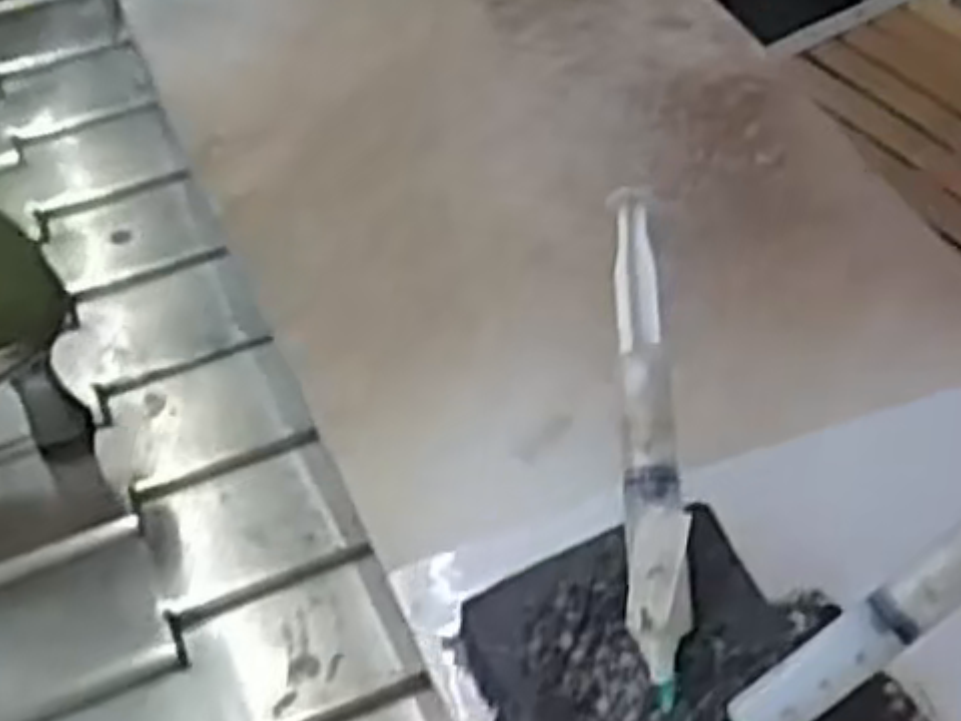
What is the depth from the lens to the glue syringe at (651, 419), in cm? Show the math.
Edge pixels: (644, 195), (664, 708)
Physical span across the line of sight ≈ 14.6 cm
Span in the image = sqrt((664 - 644)^2 + (708 - 195)^2) = 513 px
Focal length ≈ 1390 px
Distance from the camera = focal length * physical span / span in the image = 1390 * 14.6 / 513 = 39.6 cm
